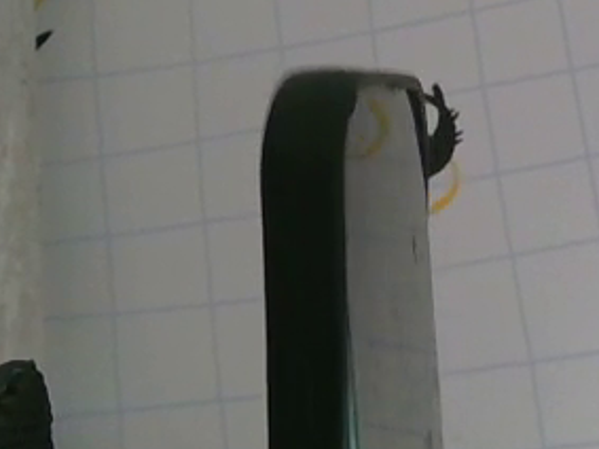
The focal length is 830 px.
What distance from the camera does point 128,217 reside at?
0.742 m

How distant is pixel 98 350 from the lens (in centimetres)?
73.6

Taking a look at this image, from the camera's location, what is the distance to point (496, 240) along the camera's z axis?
67.2cm

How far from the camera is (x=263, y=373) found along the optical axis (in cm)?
70.5

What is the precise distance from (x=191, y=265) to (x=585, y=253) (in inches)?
12.87

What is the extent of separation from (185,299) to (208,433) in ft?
0.358

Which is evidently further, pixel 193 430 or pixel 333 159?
pixel 193 430

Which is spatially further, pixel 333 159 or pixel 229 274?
pixel 229 274

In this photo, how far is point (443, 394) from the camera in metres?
0.672

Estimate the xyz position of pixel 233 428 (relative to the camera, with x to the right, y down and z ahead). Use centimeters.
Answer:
(-5.2, 16.4, 70.6)

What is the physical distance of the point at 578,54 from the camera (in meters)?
0.669

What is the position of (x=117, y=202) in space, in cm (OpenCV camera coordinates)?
(-15.9, -2.1, 74.5)

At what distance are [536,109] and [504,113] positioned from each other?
2.6 cm

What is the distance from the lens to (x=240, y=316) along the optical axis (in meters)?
0.713

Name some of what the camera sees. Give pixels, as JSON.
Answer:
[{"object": "phone", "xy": [343, 325]}]

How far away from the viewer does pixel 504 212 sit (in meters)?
0.672

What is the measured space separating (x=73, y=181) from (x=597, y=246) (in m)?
0.454

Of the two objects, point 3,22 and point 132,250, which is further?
point 132,250
